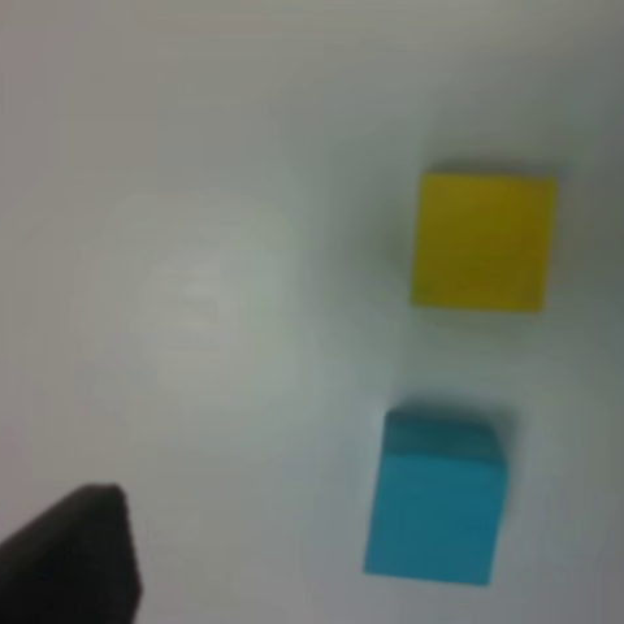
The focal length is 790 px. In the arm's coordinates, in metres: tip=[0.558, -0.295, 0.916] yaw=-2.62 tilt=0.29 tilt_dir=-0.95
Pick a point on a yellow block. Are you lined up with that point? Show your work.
Yellow block: pixel (482, 233)
Going straight down, the gripper lands at: (414, 354)
Gap right in the image ≈ 0.019 m
Gap up in the image ≈ 0.042 m
Image right, in the arm's axes = (cos(yaw), sin(yaw)) = (cos(-2.62), sin(-2.62)) = (-0.867, -0.498)
Image up, in the arm's axes = (-sin(yaw), cos(yaw)) = (0.498, -0.867)
Move = gap right × image right + gap up × image up = 0.019 × (-0.867, -0.498) + 0.042 × (0.498, -0.867) = (0.004, -0.046) m
Target = tip + move = (0.558, -0.295) + (0.004, -0.046) = (0.562, -0.341) m
Length of the move = √(0.004² + (-0.046)²) = 0.046 m
Lined up (within 0.02 m)? 0.046 ≥ 0.02, so no
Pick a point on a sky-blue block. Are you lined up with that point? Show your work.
Sky-blue block: pixel (442, 473)
Going straight down, the gripper lands at: (414, 354)
Gap right in the image ≈ 0.008 m
Gap up in the image ≈ -0.031 m
Image right, in the arm's axes = (cos(yaw), sin(yaw)) = (cos(-2.62), sin(-2.62)) = (-0.867, -0.498)
Image up, in the arm's axes = (-sin(yaw), cos(yaw)) = (0.498, -0.867)
Move = gap right × image right + gap up × image up = 0.008 × (-0.867, -0.498) + (-0.031) × (0.498, -0.867) = (-0.022, 0.023) m
Target = tip + move = (0.558, -0.295) + (-0.022, 0.023) = (0.536, -0.272) m
Length of the move = √((-0.022)² + 0.023²) = 0.032 m
Lined up (within 0.02 m)? 0.032 ≥ 0.02, so no
